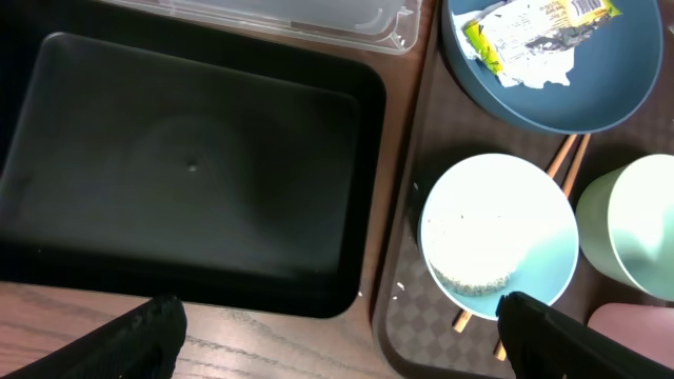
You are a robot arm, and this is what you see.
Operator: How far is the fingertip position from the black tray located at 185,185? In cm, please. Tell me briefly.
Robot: roughly 21.1 cm
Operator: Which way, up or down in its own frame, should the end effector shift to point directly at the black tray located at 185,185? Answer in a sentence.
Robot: You'd move down.
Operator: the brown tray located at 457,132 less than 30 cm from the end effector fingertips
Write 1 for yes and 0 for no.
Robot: 1
